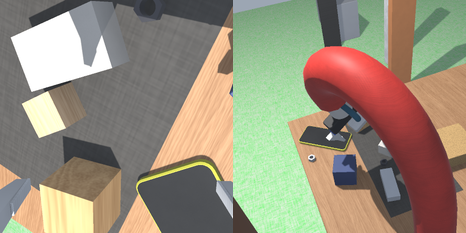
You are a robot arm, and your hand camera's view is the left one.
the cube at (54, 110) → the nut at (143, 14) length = 105mm
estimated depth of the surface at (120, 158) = 266mm
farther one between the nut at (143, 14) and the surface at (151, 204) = the surface at (151, 204)
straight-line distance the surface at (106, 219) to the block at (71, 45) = 158mm
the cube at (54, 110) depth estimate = 236mm
